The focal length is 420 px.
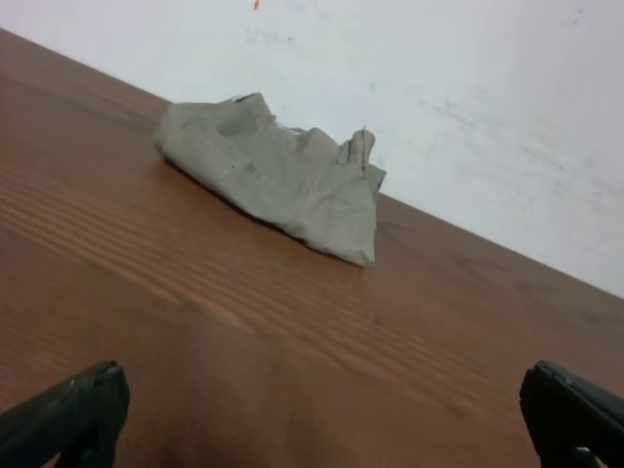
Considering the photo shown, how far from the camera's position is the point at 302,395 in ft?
0.972

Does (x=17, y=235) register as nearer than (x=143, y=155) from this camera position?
Yes

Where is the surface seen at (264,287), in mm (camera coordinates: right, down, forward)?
(-42, 47, 374)

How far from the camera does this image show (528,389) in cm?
9.4

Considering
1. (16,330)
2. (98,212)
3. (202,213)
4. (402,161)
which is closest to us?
(16,330)

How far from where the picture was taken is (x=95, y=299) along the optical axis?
0.991ft

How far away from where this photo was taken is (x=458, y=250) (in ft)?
1.871

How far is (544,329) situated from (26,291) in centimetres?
50.8

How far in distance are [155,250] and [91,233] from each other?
5.2 cm

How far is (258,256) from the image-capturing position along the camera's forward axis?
1.327 ft

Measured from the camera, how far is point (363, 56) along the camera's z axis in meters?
0.545

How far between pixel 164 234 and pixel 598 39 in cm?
53.9

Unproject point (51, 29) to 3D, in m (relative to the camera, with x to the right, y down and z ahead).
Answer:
(-0.368, -0.290, 0.606)

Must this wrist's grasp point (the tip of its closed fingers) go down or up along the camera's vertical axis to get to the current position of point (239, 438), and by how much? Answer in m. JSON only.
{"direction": "down", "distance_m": 0.090}

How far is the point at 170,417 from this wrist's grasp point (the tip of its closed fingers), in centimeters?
19.5

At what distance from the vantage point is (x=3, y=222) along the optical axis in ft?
1.081

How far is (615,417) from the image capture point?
0.216 ft

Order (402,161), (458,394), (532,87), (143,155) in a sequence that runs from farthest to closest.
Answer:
(402,161), (532,87), (143,155), (458,394)

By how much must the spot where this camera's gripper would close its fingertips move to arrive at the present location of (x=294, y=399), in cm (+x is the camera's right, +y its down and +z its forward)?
(-1.5, 8.0, 19.6)

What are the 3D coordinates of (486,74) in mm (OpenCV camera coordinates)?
(222, -203, 527)

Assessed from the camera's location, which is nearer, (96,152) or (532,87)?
(96,152)

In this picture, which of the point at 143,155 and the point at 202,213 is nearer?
the point at 202,213

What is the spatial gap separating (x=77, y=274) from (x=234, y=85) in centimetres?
37.4

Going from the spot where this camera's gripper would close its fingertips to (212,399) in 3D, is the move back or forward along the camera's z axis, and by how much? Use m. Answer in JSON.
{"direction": "forward", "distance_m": 0.176}

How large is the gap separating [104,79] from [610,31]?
2.149 feet

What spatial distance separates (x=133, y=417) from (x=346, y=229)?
0.271 metres

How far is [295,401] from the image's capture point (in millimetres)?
291
